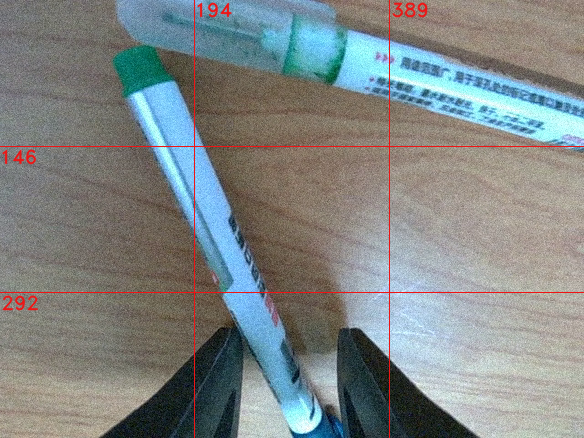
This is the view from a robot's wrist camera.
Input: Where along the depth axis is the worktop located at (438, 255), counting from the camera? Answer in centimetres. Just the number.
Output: 9
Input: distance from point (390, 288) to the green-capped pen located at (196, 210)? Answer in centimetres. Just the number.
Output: 6
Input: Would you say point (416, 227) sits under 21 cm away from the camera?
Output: yes
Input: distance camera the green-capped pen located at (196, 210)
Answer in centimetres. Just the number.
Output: 7
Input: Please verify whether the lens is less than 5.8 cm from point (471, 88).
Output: no
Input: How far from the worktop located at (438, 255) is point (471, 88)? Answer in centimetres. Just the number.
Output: 4
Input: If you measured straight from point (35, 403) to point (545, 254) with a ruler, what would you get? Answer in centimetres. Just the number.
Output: 14
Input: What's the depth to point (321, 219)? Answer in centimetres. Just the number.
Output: 9
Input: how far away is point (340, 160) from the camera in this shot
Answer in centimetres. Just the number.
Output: 8
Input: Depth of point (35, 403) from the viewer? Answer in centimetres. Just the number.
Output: 9
